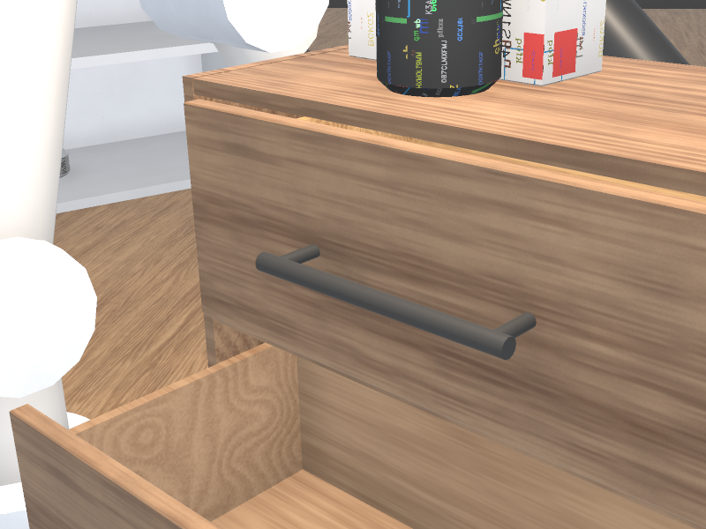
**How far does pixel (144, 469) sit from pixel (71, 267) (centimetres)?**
14.4

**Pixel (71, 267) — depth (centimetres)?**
66.4

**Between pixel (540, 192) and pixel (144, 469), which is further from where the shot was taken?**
pixel (144, 469)

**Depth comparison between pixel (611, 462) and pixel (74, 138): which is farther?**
pixel (74, 138)

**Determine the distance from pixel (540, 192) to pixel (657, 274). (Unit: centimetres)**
6.3

